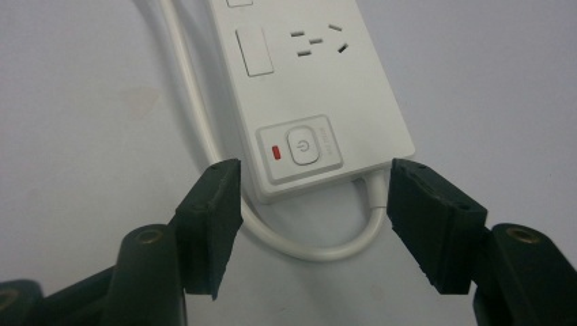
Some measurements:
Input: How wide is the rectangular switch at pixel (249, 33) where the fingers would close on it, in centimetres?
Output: 1.3 centimetres
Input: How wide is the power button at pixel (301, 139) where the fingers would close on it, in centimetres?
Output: 1.4 centimetres
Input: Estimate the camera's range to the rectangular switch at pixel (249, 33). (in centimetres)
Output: 15.9 centimetres
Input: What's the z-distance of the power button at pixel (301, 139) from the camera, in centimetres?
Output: 14.6 centimetres
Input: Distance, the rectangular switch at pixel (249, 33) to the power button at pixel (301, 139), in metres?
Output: 0.066 metres
